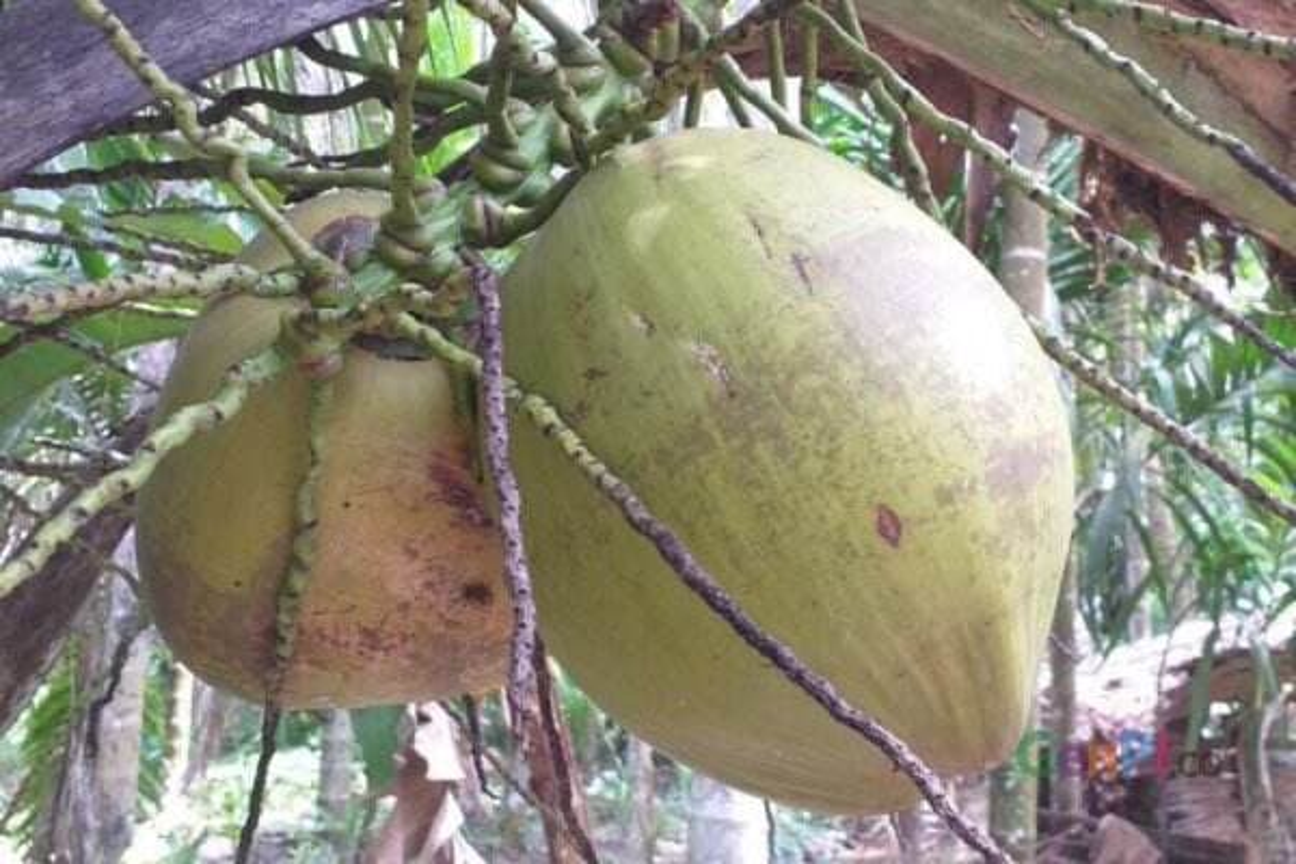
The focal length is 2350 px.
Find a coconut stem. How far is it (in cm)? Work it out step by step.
Position in the image: (506, 495)
Endpoints: (480, 262), (523, 729)
Size in the image = √((523 − 480)² + (729 − 262)²) = 469 px
Physical size ≈ 14.4 cm
Distance = focal length × physical size / size in the image = 2350 × 14.4 / 469 = 72.2 cm
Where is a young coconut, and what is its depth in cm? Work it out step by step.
Position in the image: (789, 467)
Endpoints: (653, 143), (912, 798)
Size in the image = √((912 − 653)² + (798 − 143)²) = 704 px
Physical size ≈ 23.5 cm
Distance = focal length × physical size / size in the image = 2350 × 23.5 / 704 = 78.4 cm
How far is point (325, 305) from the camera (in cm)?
79.4
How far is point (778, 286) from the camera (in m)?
0.786
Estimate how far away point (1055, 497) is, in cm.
80.0
